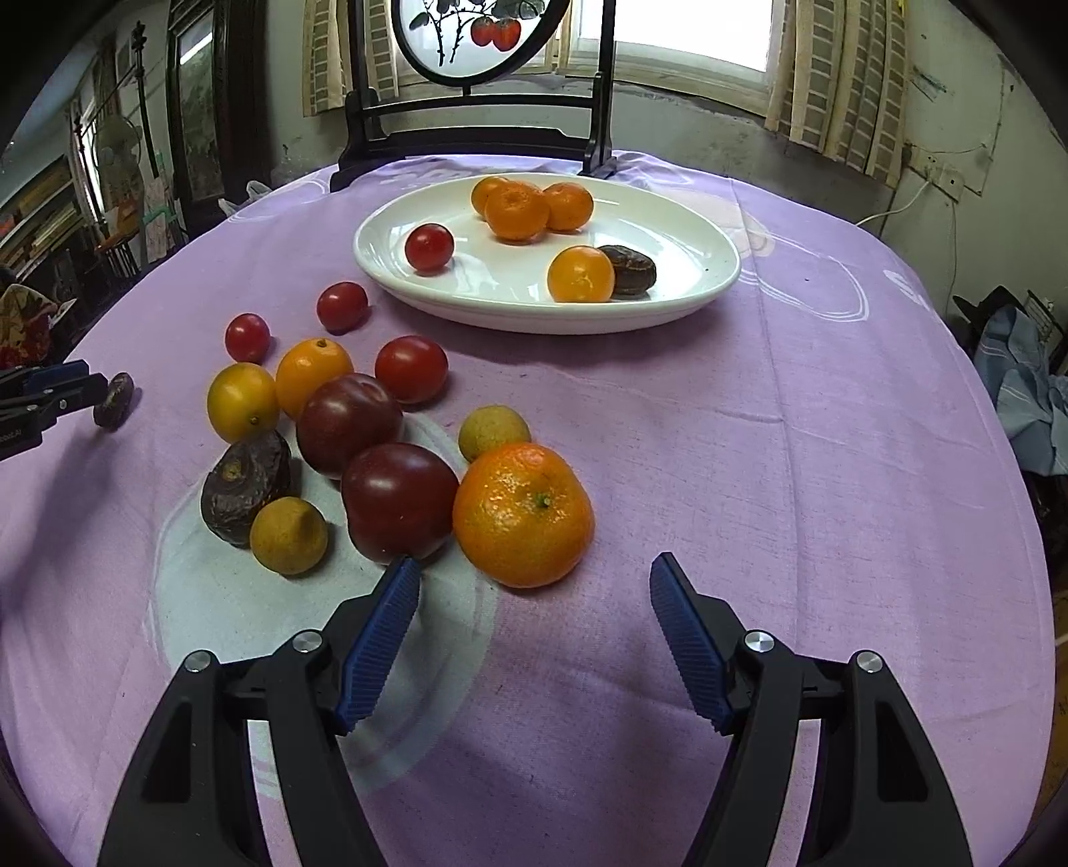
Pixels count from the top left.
Operator: From the middle of the image, which direction, left or right, should a sideways sweep go so that it meets the purple cloth at pixel [806, 437] on its way to the border?
Robot: Right.
Operator: Does a rightward nudge carry the purple cloth at pixel [806, 437] toward the centre or away from the centre of the image?
Robot: Away from the centre.
Operator: Towing the red tomato at pixel [409, 365] and the orange at pixel [520, 507] away from the lens together, is the orange at pixel [520, 507] the trailing one?
Robot: Yes.
